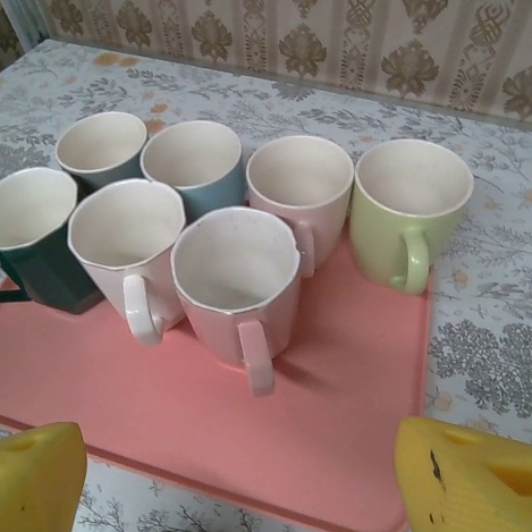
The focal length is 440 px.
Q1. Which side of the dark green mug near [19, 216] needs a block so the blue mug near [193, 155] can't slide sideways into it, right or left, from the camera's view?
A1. Right.

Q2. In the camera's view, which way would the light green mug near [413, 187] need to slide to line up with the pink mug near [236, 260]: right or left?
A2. Left.

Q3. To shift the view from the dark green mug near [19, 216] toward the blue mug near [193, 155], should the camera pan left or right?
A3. Right.

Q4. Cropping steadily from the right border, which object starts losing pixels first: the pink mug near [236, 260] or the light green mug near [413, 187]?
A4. The light green mug.

